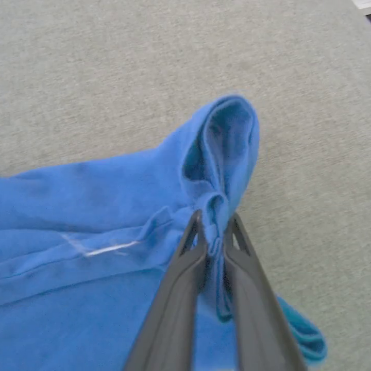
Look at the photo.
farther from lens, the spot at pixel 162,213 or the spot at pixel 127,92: The spot at pixel 127,92.
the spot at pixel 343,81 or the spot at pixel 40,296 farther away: The spot at pixel 343,81.
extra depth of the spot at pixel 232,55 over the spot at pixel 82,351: 6 centimetres.
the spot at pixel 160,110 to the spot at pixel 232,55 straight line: 7 centimetres.
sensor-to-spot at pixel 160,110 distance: 17 centimetres.
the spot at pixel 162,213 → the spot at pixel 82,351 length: 7 centimetres.
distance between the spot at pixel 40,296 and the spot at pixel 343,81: 23 centimetres.
